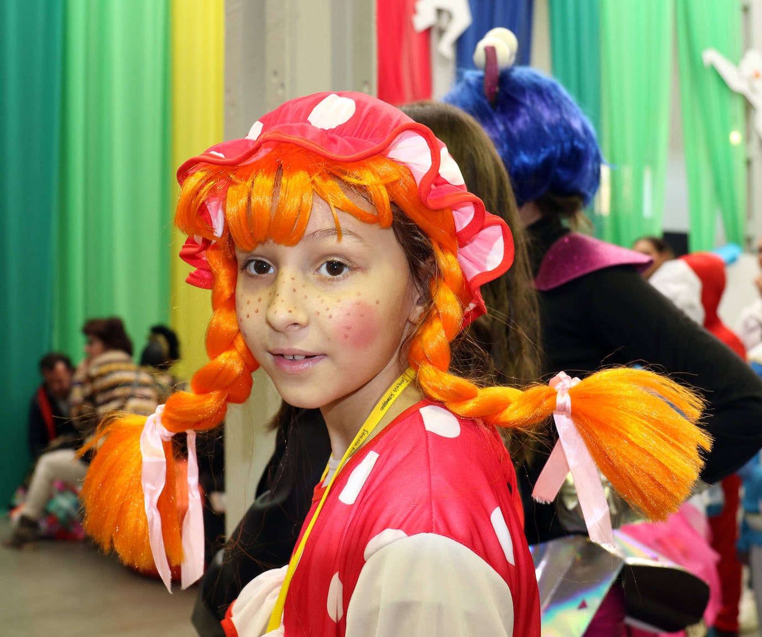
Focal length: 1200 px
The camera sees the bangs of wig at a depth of 32.8 in.
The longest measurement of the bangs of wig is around 7.5 in.
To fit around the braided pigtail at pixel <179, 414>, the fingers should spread 3.0 in.
